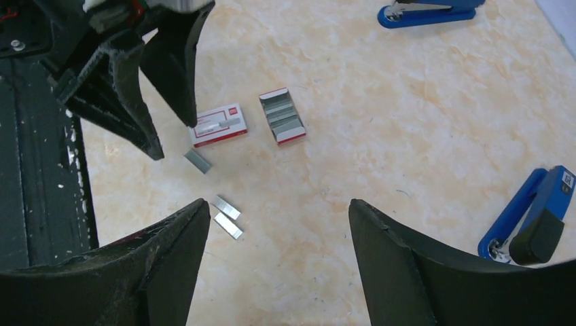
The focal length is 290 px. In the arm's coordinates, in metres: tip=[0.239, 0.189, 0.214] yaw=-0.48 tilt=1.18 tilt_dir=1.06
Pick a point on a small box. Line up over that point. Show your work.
Small box: at (221, 125)
Going straight down, the gripper lands at: (269, 236)
Gap right in the image ≈ -0.063 m
Gap up in the image ≈ 0.134 m
Image right, in the arm's axes = (cos(yaw), sin(yaw)) = (cos(-0.48), sin(-0.48)) = (0.887, -0.462)
Image up, in the arm's axes = (-sin(yaw), cos(yaw)) = (0.462, 0.887)
Move = gap right × image right + gap up × image up = -0.063 × (0.887, -0.462) + 0.134 × (0.462, 0.887) = (0.006, 0.148) m
Goal = tip + move = (0.239, 0.189) + (0.006, 0.148) = (0.245, 0.337) m
Length of the move = √(0.006² + 0.148²) = 0.148 m
Lined up before the move (within 0.02 m)? 0.148 ≥ 0.02, so no
